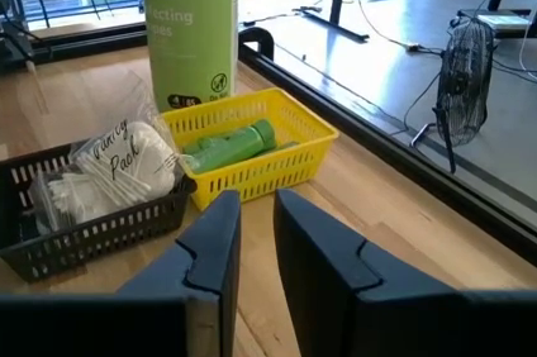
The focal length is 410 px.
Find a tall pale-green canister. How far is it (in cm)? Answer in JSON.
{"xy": [188, 12], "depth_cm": 42.2}
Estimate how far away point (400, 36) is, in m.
3.16
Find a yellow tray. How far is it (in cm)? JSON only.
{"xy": [277, 172], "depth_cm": 38.3}
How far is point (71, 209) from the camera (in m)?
0.34
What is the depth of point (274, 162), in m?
0.37
